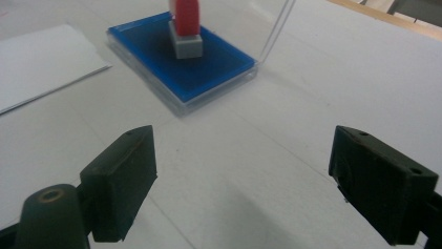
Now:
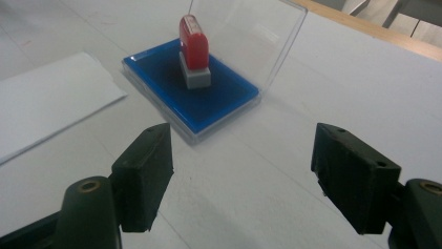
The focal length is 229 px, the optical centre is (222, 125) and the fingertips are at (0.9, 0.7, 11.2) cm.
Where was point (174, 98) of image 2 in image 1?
[162, 67]
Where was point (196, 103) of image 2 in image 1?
[186, 72]
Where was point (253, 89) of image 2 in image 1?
[248, 61]
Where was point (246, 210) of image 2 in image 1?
[239, 184]
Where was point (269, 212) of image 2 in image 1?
[265, 187]
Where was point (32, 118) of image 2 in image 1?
[1, 86]
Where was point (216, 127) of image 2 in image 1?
[207, 99]
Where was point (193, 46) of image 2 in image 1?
[183, 11]
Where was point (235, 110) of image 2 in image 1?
[228, 81]
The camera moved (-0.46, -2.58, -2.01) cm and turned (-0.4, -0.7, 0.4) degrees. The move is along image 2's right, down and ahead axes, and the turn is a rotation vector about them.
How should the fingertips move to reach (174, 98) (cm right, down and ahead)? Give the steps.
Same point in image 1: (162, 67)
Lens distortion: small
Without the rotation = (162, 67) rotated by (0.4, 0.7, -0.4) degrees = (164, 66)
Shift in y = 66 - 98 = -32 px
Pixels from centre = 66 - 125 = -59 px
Depth = (focal length * move down - pixels from centre * move ahead) / shift = (229 * (-2.58) - (-59) * (-2.01)) / (-32) = (-590.82 - 118.59) / (-32) = -709.41 / (-32) = 22.2 cm
Right of the camera = (x - centre x) * depth / focal length = (174 - 222) * 22.2 / 229 = -4.7 cm
Down from the camera = (y - centre y) * depth / focal length = (98 - 125) * 22.2 / 229 = -2.6 cm
From the fingertips = (right, down, depth) - fingertips = (-4.7, -2.6, 22.2) - (0.9, 0.7, 11.2) = (-5.6, -3.3, 11.0) cm
If I closed now, would that point be between the fingertips? no
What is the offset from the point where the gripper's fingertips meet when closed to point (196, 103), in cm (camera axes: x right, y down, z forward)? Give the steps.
Same point in image 1: (186, 72)
Lens distortion: small
Without the rotation = (186, 72) rotated by (0.4, 0.7, -0.4) degrees = (188, 71)
Shift in y = 71 - 103 = -32 px
Pixels from centre = 71 - 125 = -54 px
Depth = (focal length * move down - pixels from centre * move ahead) / shift = (229 * (-2.58) - (-54) * (-2.01)) / (-32) = (-590.82 - 108.54) / (-32) = -699.36 / (-32) = 21.9 cm
Right of the camera = (x - centre x) * depth / focal length = (196 - 222) * 21.9 / 229 = -2.5 cm
Down from the camera = (y - centre y) * depth / focal length = (103 - 125) * 21.9 / 229 = -2.1 cm
From the fingertips = (right, down, depth) - fingertips = (-2.5, -2.1, 21.9) - (0.9, 0.7, 11.2) = (-3.4, -2.8, 10.7) cm
If I closed now, would that point be between the fingertips? no
